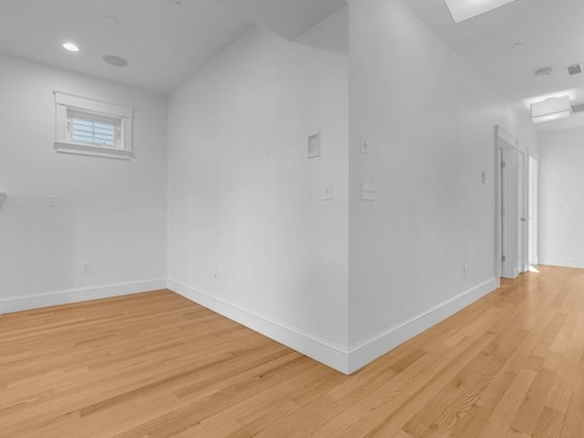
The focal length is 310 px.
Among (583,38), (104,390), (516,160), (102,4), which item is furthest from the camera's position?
(516,160)

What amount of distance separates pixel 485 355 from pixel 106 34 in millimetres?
4329

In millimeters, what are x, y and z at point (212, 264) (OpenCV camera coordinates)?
(-881, 501, 3388)

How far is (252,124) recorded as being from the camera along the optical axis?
2797mm

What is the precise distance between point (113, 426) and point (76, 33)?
338 centimetres

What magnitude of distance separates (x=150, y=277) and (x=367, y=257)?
3.35m

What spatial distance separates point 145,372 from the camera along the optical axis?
2018mm

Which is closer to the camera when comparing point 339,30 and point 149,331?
point 339,30

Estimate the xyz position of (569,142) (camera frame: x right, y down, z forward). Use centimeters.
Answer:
(544, -151, 606)

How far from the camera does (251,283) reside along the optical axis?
111 inches

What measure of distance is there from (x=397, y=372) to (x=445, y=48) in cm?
309

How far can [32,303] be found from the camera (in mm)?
3426

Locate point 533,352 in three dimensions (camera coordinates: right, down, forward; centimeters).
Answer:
(180, 100, 231)

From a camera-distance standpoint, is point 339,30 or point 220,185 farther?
point 220,185

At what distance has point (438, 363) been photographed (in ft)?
6.97

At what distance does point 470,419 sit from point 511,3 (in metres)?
3.07

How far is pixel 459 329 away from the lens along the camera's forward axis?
276cm

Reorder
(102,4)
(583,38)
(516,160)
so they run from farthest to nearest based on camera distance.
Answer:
(516,160) → (583,38) → (102,4)

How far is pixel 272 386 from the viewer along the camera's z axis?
1851 mm

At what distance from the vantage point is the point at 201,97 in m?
3.63

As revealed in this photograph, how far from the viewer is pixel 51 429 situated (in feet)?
4.82

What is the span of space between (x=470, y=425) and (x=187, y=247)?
335cm

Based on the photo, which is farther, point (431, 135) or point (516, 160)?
point (516, 160)
